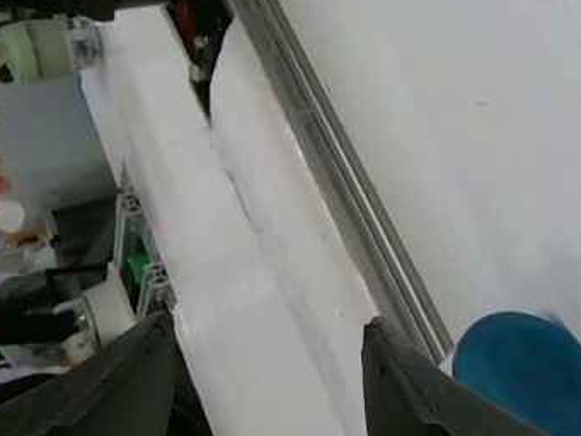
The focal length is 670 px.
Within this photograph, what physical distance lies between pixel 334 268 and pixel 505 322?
0.627ft

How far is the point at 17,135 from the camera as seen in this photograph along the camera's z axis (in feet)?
9.20

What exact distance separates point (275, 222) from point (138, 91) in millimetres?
378

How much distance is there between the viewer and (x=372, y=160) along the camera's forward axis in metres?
0.40

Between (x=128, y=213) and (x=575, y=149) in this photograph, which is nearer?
(x=575, y=149)

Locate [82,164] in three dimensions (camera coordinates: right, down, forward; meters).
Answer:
(-0.937, -0.240, 3.029)

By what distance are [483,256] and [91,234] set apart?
292.8 cm

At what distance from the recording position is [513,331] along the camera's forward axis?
28.3 cm

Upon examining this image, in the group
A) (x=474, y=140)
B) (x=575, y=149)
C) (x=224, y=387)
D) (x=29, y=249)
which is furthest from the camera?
(x=29, y=249)

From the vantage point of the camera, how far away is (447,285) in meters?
0.36

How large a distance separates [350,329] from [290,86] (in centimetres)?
17.6

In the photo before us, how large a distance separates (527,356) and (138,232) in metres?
0.82

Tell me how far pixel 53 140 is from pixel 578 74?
289.2cm

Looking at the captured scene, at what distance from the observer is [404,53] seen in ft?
1.14

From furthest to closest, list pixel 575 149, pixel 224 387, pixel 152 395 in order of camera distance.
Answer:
pixel 224 387 → pixel 575 149 → pixel 152 395

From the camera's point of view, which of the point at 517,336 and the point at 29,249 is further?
the point at 29,249

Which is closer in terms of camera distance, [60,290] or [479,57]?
[479,57]

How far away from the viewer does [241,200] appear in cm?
61.2

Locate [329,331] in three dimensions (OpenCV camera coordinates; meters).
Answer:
(0.030, 0.086, 0.502)

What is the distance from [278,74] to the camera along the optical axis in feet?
1.60

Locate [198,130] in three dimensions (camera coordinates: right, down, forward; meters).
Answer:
(-0.091, -0.087, 0.669)

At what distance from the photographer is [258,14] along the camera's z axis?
49.2cm

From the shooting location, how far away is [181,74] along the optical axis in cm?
67.4
